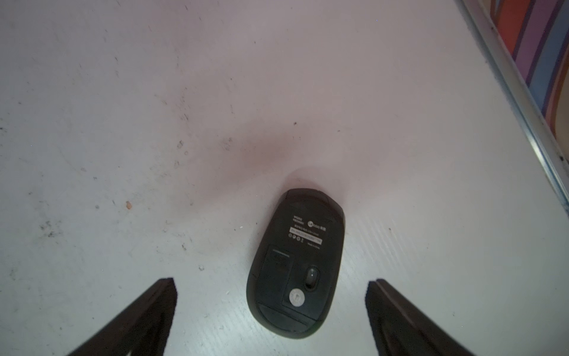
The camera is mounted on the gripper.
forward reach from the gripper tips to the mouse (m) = 0.036
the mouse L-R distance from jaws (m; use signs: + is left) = -0.014
